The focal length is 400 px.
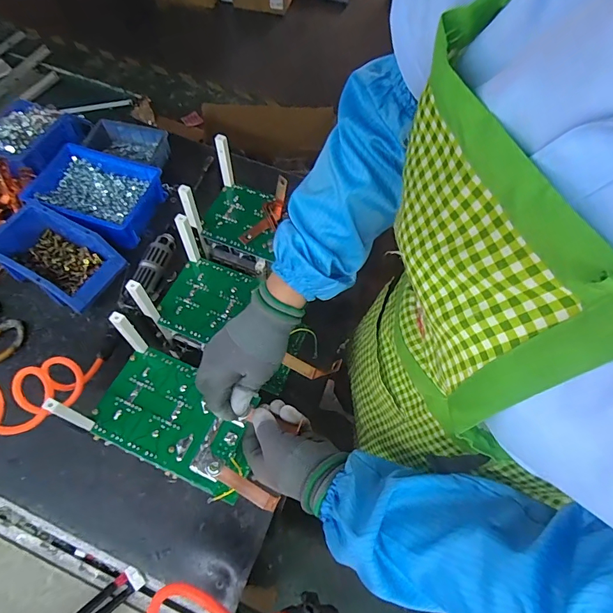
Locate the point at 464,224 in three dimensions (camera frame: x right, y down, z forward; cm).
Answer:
(8.3, -4.3, 20.9)

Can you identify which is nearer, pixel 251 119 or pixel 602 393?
pixel 602 393

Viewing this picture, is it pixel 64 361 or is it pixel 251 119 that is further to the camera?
pixel 251 119

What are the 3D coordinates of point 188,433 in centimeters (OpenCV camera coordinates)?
(-13.1, 14.1, 44.4)

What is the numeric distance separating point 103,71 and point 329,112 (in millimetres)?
1280

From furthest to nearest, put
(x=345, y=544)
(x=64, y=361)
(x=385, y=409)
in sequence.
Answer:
(x=64, y=361) > (x=385, y=409) > (x=345, y=544)

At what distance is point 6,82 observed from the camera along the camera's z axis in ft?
2.868

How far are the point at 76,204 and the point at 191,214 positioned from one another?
1.033ft

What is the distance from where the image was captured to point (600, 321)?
0.156 m

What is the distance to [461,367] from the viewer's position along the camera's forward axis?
224 millimetres

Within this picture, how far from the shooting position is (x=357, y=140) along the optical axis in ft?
1.151

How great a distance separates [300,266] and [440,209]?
6.83 inches

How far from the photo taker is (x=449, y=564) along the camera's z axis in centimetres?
28.9

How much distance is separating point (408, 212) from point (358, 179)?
0.115m

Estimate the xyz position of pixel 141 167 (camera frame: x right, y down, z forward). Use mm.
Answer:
(-303, -255, 734)

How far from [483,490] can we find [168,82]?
2.198 meters

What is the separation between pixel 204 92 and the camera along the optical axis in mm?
2000

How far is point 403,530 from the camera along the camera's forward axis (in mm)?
318

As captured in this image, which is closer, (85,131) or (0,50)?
(85,131)

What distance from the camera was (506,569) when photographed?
0.861 feet

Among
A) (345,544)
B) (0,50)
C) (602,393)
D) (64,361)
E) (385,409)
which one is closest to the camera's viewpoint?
(602,393)

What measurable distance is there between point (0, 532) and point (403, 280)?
0.599 m

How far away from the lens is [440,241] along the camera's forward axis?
0.737 ft
